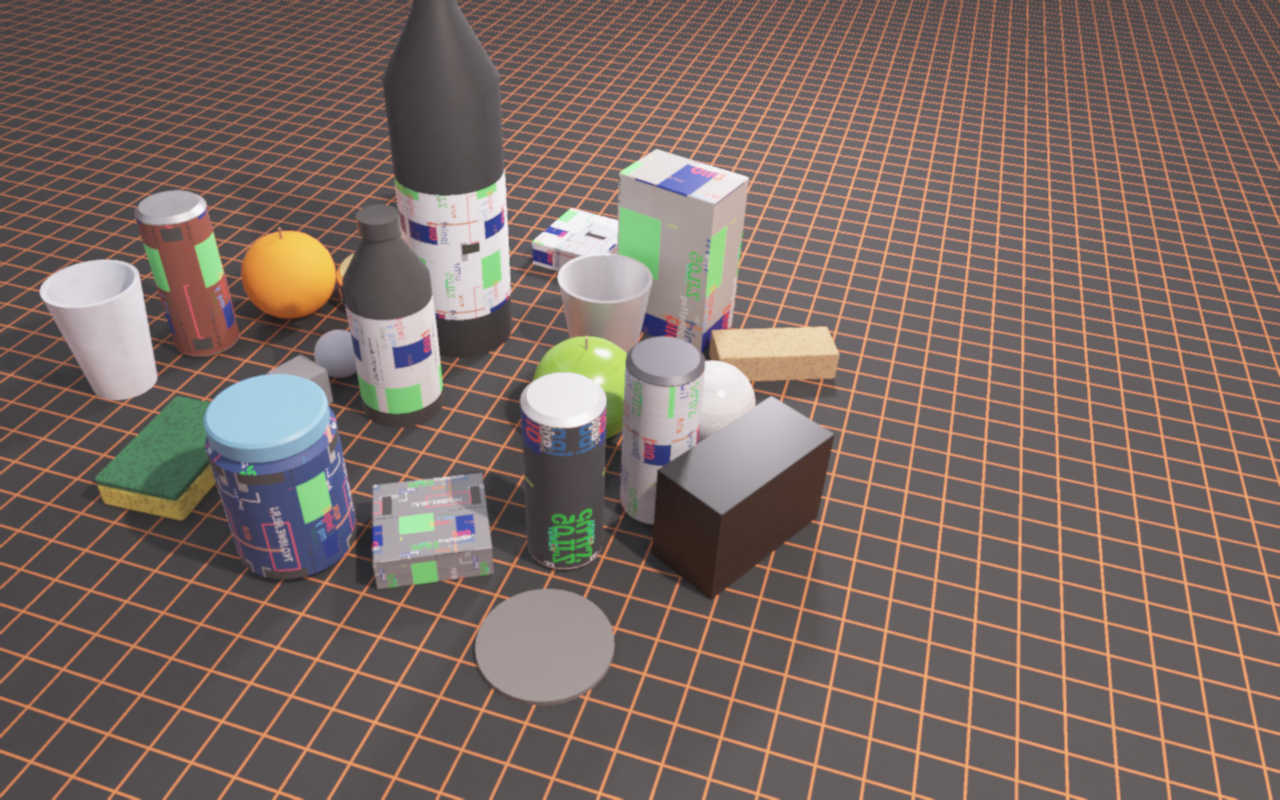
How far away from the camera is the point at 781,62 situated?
1.474 meters

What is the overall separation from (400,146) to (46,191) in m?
0.560

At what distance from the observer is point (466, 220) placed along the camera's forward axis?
0.786 m

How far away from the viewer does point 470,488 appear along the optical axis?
699 millimetres

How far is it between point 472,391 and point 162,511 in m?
0.251

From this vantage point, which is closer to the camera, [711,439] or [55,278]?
[711,439]

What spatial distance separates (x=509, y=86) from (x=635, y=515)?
0.846 m

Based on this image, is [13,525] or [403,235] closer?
[13,525]

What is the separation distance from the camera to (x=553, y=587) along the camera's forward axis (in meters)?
0.666

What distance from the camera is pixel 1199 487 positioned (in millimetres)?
769

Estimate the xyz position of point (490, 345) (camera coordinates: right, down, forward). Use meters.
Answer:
(-0.131, -0.048, 0.870)

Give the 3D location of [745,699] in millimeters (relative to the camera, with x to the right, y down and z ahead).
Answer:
(64, 182, 603)

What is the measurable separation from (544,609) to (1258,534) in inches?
20.72

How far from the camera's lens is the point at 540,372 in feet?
2.471

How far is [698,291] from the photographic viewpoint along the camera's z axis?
845 mm

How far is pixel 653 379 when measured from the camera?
0.633 metres

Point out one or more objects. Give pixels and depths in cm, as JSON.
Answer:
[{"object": "bottle", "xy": [392, 324], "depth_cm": 72.9}, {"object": "box", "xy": [430, 531], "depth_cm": 66.5}]

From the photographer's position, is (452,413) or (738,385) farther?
(452,413)
